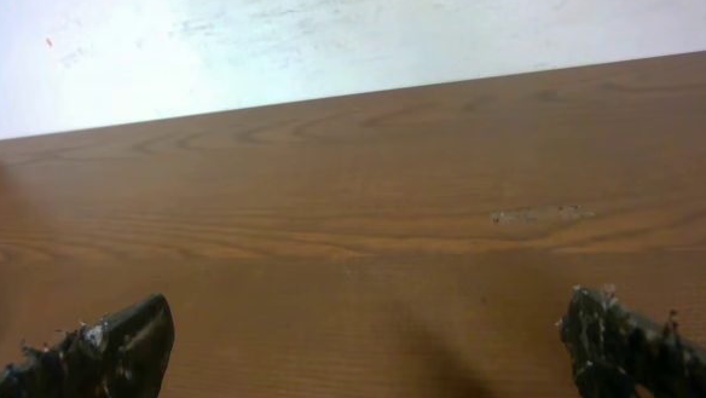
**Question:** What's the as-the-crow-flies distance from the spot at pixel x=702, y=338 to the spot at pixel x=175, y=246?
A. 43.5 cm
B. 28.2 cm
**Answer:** A

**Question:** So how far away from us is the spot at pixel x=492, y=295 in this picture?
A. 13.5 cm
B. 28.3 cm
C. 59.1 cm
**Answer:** B

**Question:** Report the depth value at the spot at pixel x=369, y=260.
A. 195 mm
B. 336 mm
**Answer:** B

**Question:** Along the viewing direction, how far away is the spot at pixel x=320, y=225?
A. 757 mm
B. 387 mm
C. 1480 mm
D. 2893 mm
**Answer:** B

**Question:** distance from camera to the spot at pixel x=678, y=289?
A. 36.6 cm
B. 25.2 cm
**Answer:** B

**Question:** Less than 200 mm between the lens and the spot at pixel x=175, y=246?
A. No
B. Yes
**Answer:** A

